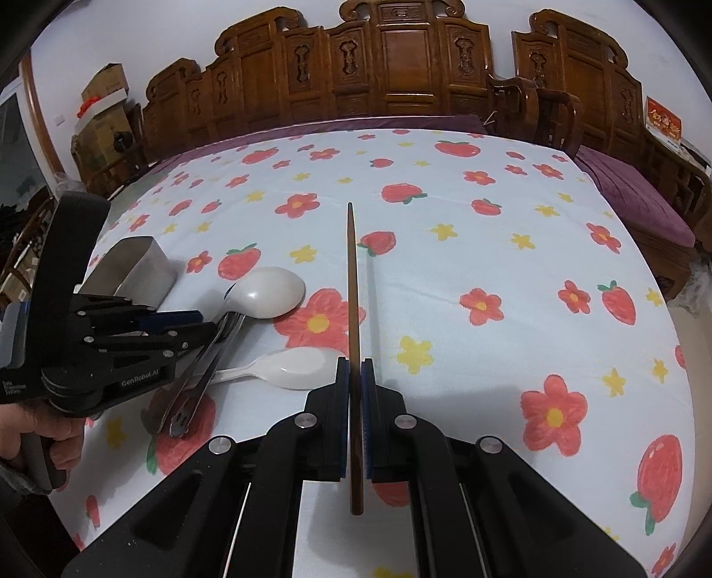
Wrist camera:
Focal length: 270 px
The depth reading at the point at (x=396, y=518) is 0.112 m.
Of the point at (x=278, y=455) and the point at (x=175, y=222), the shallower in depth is the point at (x=278, y=455).
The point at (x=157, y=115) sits 1.145 m from the camera.
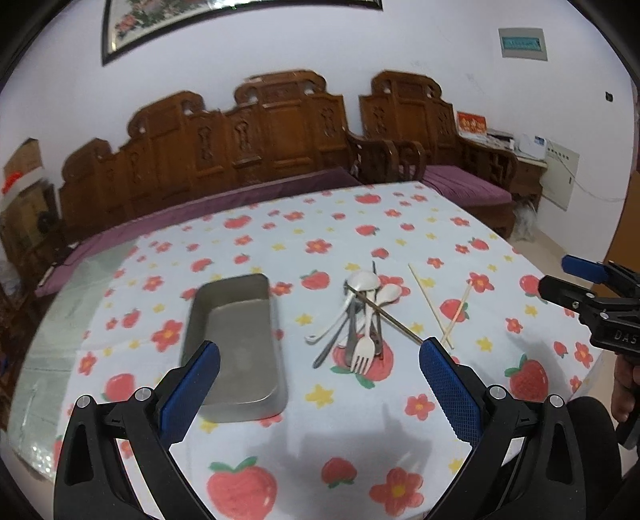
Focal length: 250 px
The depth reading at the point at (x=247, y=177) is 1.260 m.
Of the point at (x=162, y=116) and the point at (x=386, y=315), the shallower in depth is the point at (x=386, y=315).
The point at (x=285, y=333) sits 0.345 m from the camera.
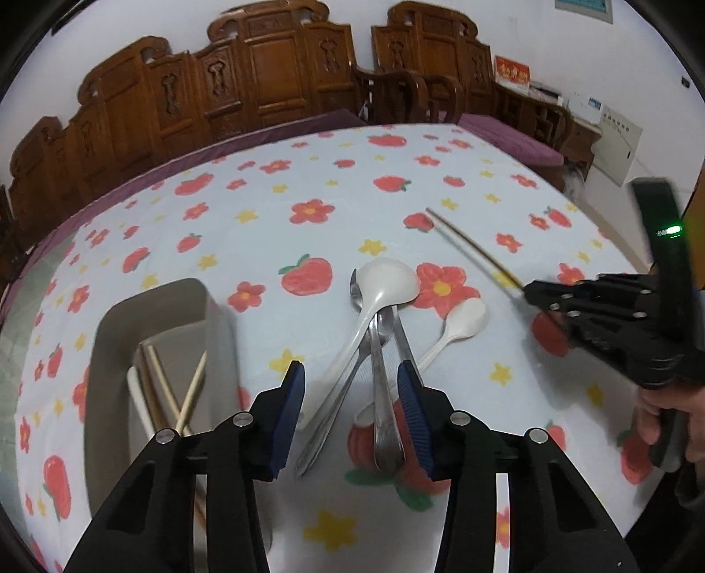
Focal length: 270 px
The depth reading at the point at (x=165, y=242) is 0.304 m.
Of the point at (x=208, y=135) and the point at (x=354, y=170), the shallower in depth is the point at (x=354, y=170).
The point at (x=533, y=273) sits 0.248 m from the camera.
